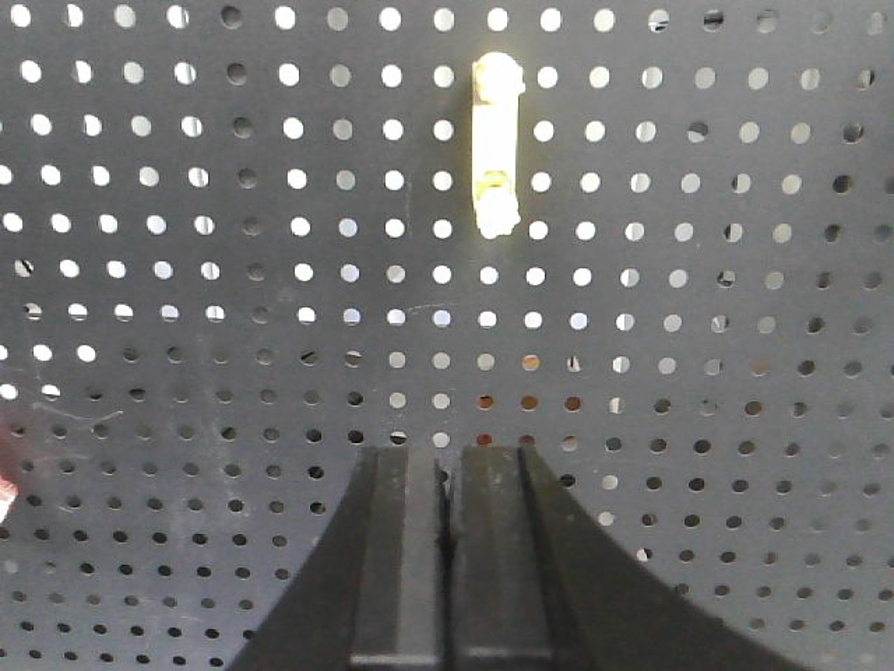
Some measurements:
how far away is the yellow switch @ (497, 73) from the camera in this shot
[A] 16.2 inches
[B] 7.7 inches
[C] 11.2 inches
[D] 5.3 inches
B
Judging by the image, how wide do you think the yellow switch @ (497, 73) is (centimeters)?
1.3 centimeters
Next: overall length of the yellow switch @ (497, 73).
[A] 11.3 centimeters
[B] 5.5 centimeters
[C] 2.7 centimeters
B
